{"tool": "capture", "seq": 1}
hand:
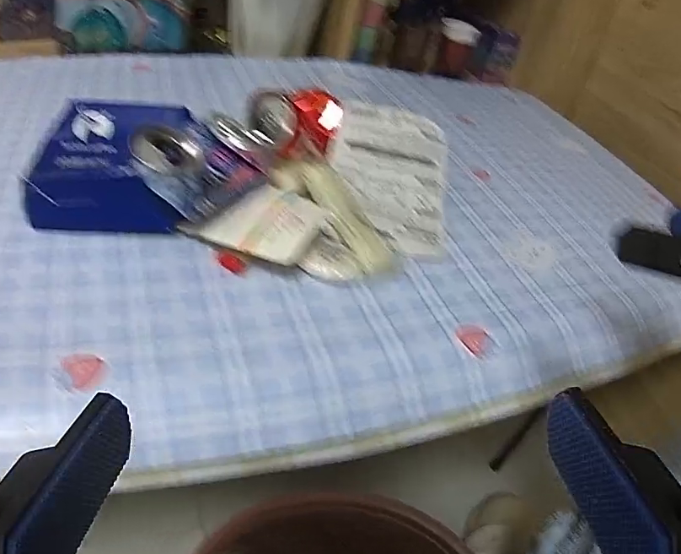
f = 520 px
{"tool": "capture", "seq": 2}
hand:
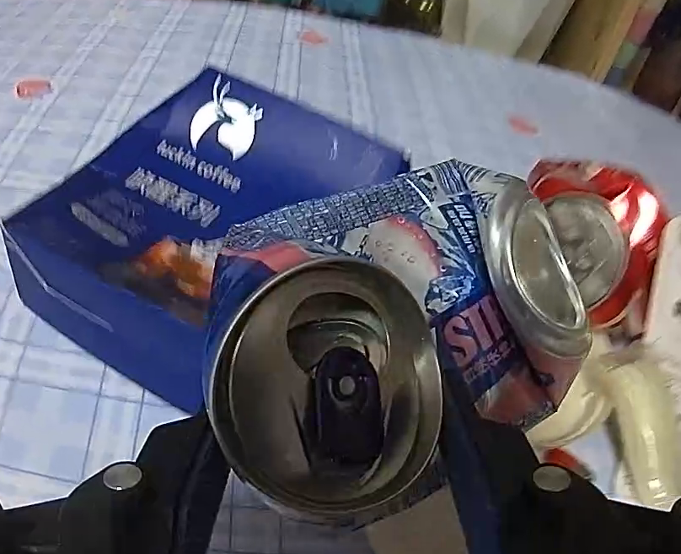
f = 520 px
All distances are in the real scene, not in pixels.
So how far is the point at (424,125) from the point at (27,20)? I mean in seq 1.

Around 692 millimeters.

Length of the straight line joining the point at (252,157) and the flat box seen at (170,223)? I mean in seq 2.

Around 52 millimeters, point to point.

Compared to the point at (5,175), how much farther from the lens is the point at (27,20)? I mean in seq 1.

302 millimeters.

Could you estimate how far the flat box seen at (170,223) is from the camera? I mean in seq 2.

Somewhere near 208 millimeters.

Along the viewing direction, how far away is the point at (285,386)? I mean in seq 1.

I'd estimate 291 millimeters.

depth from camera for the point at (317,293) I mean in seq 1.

Approximately 355 millimeters.

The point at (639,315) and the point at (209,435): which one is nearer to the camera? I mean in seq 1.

Going with the point at (209,435).

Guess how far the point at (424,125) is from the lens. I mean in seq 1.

It's 491 millimeters away.

